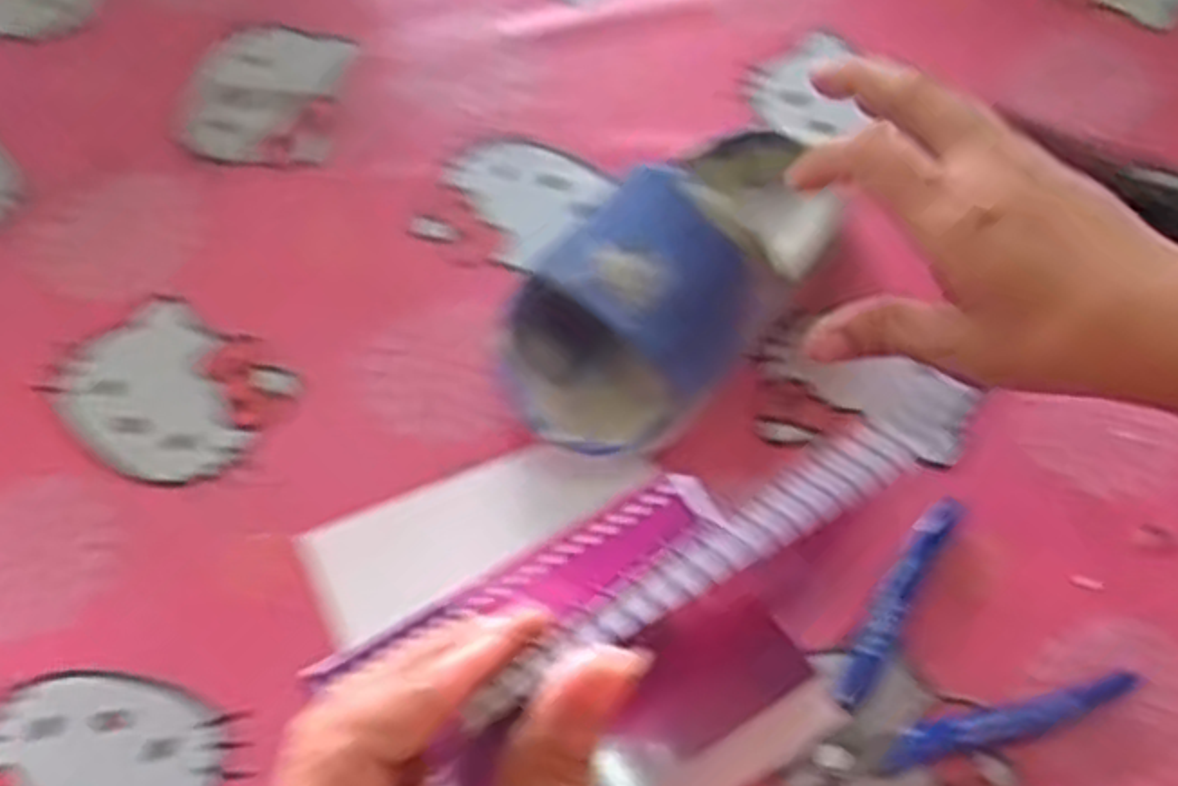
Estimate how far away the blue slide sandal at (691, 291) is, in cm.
43.1
